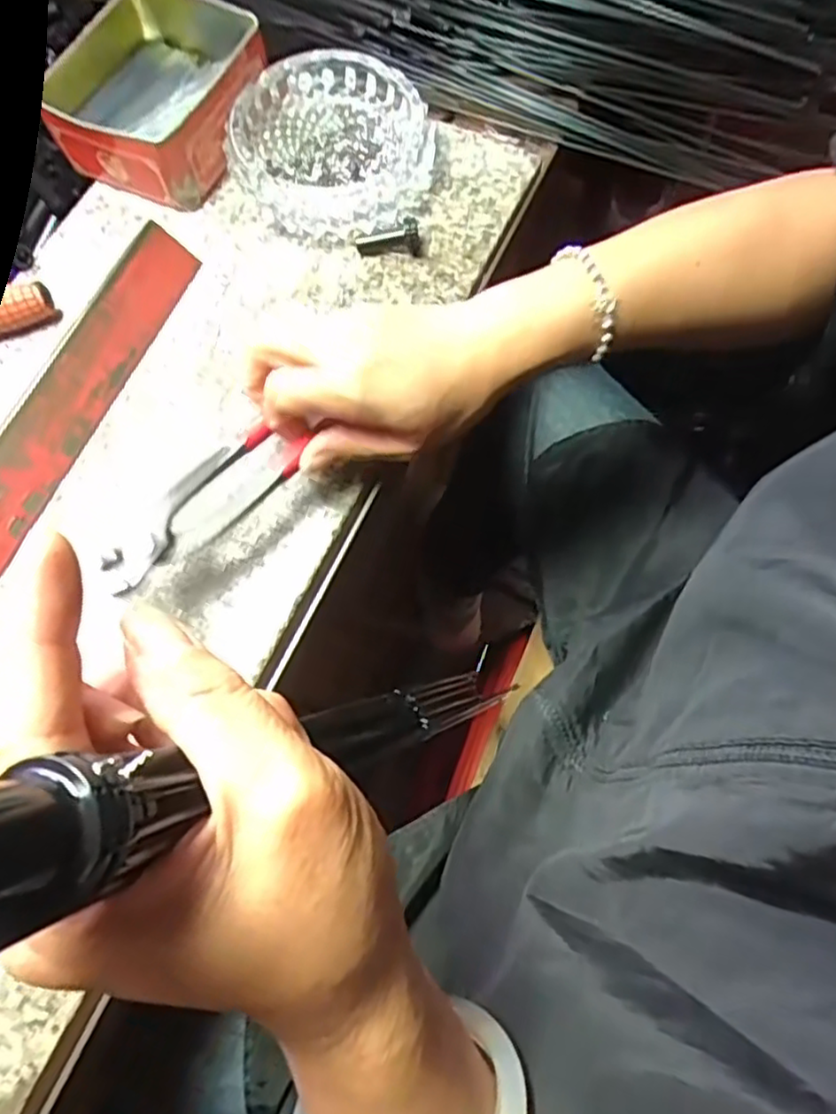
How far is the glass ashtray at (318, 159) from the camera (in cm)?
41.3
